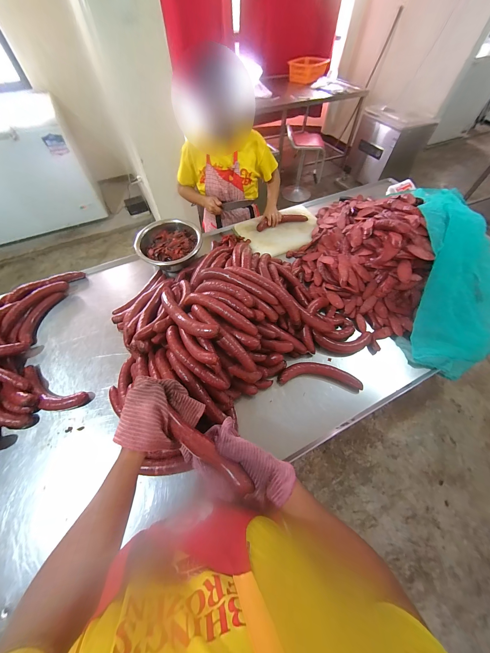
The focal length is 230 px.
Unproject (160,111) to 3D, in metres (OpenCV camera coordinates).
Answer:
(-0.526, -1.335, 1.418)

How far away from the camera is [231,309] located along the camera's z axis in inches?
27.53

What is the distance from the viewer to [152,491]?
625 millimetres

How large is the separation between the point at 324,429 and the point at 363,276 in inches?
24.06

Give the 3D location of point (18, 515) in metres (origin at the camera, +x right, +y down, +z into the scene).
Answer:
(-0.598, 0.499, 0.604)

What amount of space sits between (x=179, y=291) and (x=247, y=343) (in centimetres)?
35.5

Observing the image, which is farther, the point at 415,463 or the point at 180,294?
the point at 415,463

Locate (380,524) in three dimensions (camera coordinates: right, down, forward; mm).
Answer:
(746, 1095, 1262)

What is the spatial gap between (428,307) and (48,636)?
117.4 centimetres

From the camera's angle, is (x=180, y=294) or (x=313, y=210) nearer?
(x=180, y=294)

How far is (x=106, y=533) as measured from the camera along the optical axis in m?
0.375

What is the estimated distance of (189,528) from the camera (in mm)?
377

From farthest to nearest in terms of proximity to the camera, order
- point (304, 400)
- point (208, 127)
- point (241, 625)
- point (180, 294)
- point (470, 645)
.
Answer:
point (470, 645), point (208, 127), point (180, 294), point (304, 400), point (241, 625)

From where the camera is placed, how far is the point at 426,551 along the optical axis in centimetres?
119.0

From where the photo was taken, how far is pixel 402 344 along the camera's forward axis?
2.931ft

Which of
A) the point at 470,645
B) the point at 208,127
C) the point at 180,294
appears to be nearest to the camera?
the point at 180,294

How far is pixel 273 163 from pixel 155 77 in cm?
85.7

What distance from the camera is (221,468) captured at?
0.480 m

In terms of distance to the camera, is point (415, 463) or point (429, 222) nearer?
point (429, 222)

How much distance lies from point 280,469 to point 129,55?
76.55 inches

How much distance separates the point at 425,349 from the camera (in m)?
0.839

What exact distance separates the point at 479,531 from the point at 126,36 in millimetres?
3237

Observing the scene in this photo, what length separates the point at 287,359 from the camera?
2.728 ft
